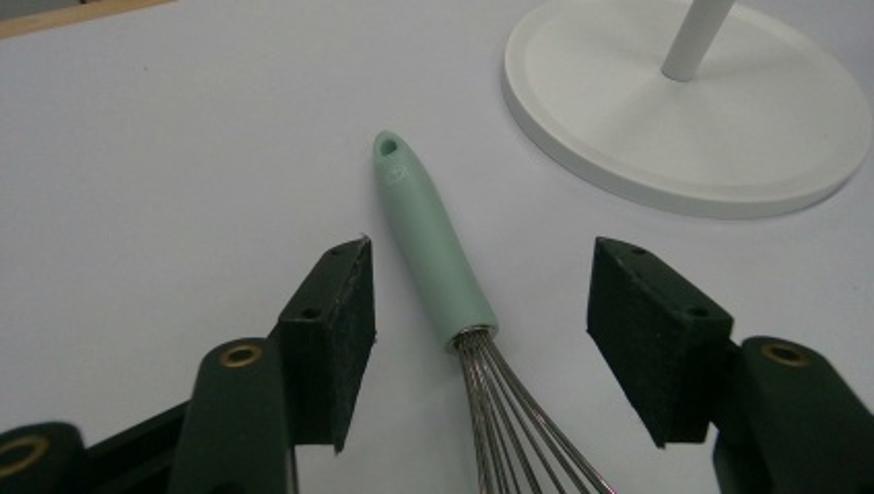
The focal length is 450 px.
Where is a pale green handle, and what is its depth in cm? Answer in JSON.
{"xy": [460, 309], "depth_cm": 15.8}
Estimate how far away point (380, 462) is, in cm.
15.5
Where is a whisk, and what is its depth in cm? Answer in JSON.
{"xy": [518, 435], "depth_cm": 15.6}
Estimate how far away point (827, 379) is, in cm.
6.1
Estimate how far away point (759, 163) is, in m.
0.227
